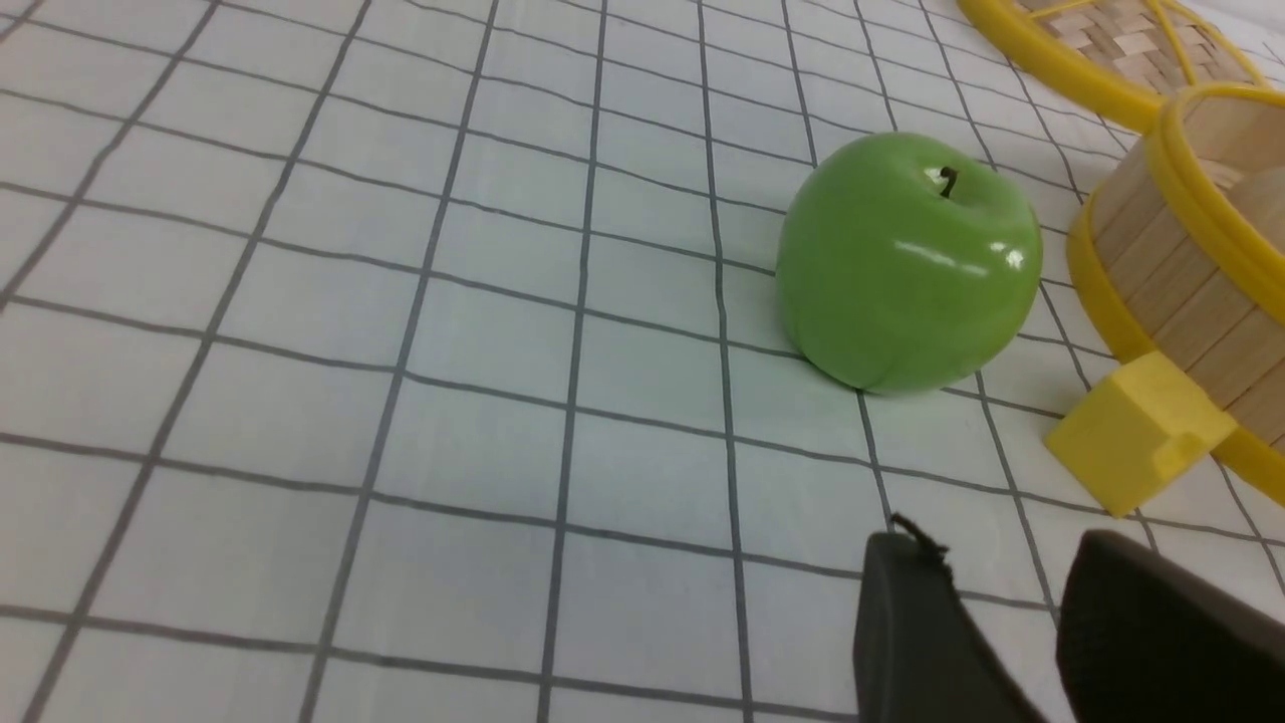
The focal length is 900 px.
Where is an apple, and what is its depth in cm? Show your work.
Position in the image: (912, 249)
Endpoints: (790, 207), (1017, 330)
Span in the image = √((1017 − 790)² + (330 − 207)²) = 258 px
True span ≈ 7.6 cm
Distance = focal length × true span / span in the image = 900 × 7.6 / 258 = 26.5 cm
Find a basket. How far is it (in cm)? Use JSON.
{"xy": [1176, 244], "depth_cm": 33.5}
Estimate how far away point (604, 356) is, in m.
0.274
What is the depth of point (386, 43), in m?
0.352
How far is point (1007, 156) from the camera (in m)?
0.447
